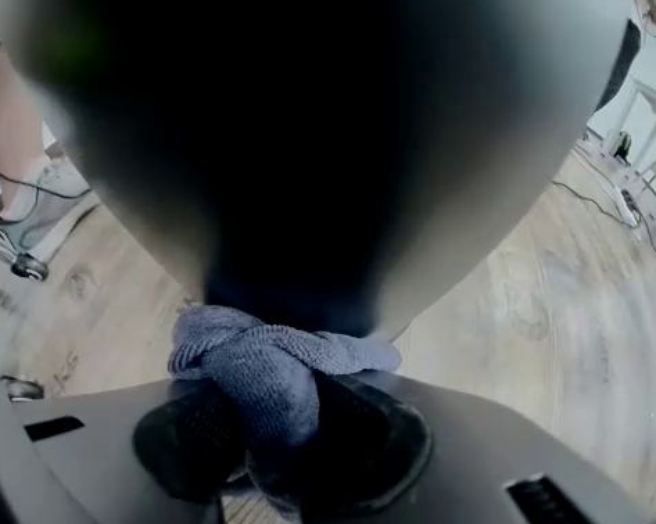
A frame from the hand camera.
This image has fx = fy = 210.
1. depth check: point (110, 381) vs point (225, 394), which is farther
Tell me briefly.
I think point (110, 381).
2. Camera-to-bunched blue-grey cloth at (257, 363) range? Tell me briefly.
0.074 m.
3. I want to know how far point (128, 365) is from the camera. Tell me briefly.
0.123 m.
